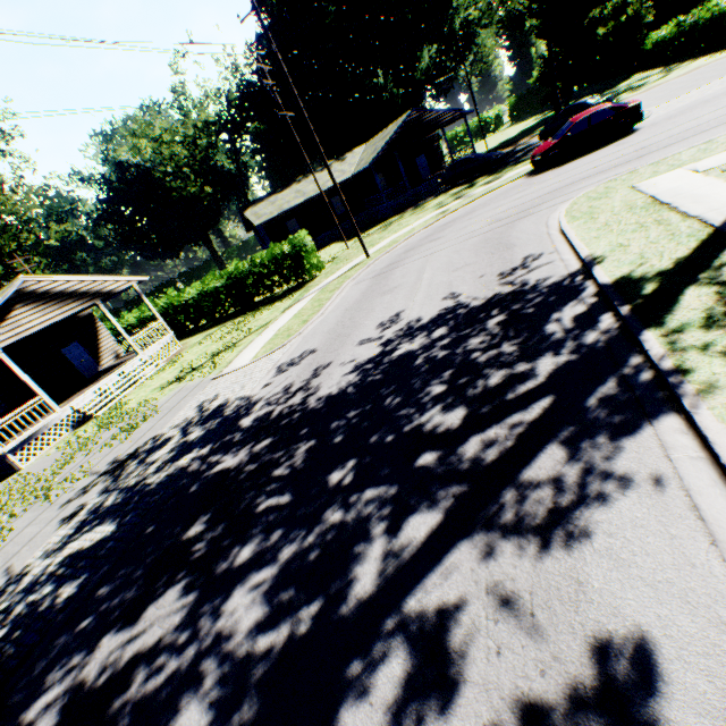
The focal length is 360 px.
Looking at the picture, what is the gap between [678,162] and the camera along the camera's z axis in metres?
10.8

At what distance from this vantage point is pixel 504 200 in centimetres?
1744

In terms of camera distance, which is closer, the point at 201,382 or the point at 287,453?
the point at 287,453

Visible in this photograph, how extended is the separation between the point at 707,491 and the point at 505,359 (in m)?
3.47

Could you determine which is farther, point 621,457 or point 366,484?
point 366,484

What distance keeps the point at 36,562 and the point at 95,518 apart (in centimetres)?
131

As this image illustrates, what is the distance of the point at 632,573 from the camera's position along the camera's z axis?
3115 mm

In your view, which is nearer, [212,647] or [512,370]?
[212,647]

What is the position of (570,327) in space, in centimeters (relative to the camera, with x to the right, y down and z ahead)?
(371, -64, 650)

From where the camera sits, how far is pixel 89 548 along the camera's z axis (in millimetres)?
7301

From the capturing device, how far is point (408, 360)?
26.6 ft

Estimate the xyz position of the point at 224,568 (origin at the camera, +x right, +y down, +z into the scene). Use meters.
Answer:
(-2.01, 2.98, 5.25)

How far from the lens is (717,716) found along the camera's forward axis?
90.8 inches

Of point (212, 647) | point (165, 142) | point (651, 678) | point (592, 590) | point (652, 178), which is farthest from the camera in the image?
point (165, 142)

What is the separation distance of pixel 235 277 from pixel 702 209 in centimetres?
2254

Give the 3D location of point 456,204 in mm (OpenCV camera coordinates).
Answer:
(5607, -9482, 21750)

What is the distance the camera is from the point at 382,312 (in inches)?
456

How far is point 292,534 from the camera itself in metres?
5.22

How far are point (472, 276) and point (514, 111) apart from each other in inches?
3048

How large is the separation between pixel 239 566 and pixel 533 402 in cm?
485

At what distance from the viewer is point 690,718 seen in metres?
2.35

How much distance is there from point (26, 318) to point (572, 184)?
2411cm

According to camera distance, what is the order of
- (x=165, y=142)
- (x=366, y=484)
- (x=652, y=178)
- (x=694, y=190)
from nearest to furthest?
(x=366, y=484), (x=694, y=190), (x=652, y=178), (x=165, y=142)
